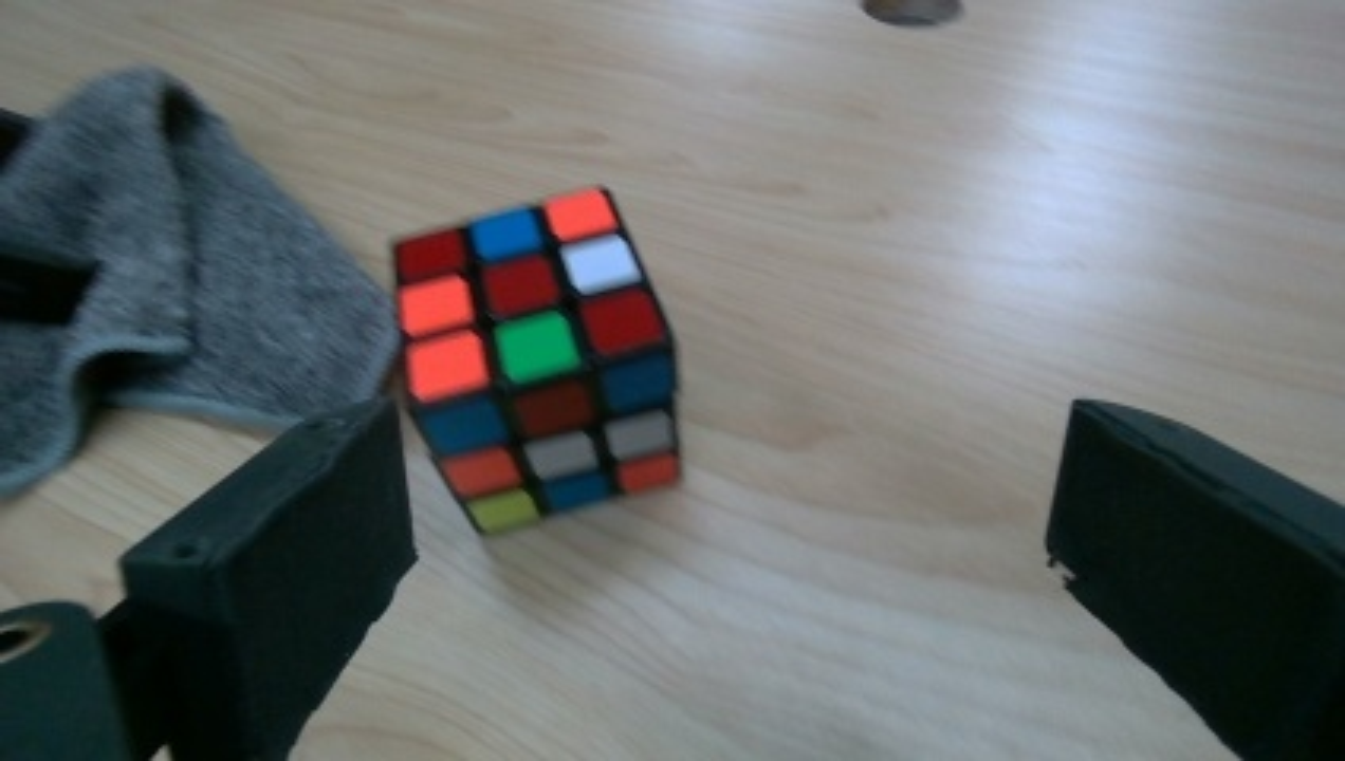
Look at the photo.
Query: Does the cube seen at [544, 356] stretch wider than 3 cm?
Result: yes
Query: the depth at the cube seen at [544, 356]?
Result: Close to 14.0 cm.
